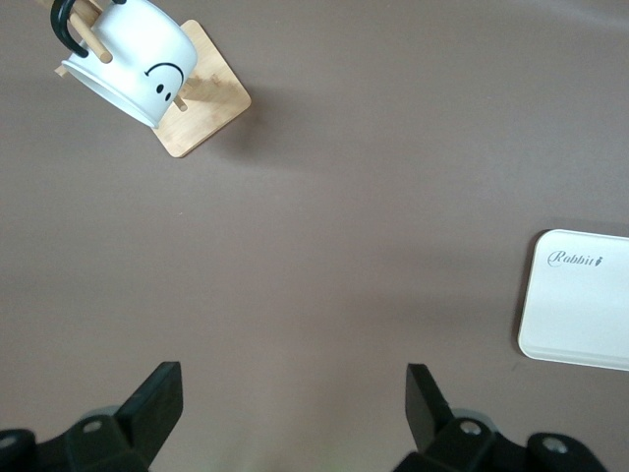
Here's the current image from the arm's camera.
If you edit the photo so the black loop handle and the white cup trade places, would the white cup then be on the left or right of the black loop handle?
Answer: left
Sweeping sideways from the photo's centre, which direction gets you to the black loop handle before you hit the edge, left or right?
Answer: left
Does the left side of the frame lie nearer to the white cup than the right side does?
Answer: yes
